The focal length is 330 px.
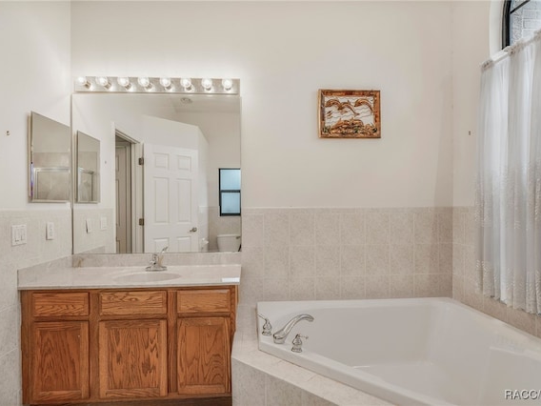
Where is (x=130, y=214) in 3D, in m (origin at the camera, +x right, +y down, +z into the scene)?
(-1.02, 0.09, 2.41)

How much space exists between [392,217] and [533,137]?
101 cm

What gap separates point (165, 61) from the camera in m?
2.42

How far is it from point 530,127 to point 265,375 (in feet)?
5.84

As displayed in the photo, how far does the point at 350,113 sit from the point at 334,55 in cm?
45

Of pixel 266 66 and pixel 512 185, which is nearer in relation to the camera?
pixel 512 185

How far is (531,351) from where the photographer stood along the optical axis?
158cm

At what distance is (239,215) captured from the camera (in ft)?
7.96

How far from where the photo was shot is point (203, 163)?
2430 mm

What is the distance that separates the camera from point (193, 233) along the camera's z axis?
2424mm

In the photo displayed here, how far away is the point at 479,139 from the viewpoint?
2061 millimetres

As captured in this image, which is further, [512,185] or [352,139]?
[352,139]

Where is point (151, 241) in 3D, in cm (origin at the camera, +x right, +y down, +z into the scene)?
(-87, 28, 242)

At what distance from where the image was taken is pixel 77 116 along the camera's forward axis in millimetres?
2394

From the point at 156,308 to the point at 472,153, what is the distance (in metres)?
2.29

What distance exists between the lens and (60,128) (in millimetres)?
2248

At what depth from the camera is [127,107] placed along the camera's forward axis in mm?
2402

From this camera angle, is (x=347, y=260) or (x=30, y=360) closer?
(x=30, y=360)

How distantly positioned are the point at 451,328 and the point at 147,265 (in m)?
2.12

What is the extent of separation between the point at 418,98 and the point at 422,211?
846mm

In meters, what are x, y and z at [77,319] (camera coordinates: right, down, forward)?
(-1.11, 0.67, 1.90)
